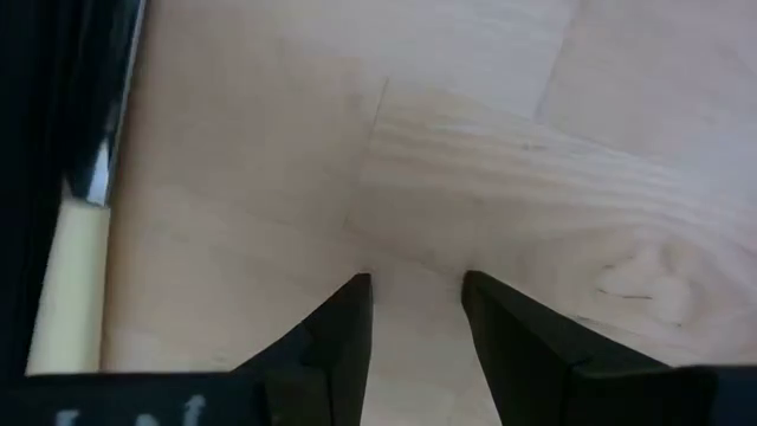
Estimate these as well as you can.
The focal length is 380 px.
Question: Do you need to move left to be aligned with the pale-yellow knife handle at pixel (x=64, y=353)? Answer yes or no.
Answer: yes

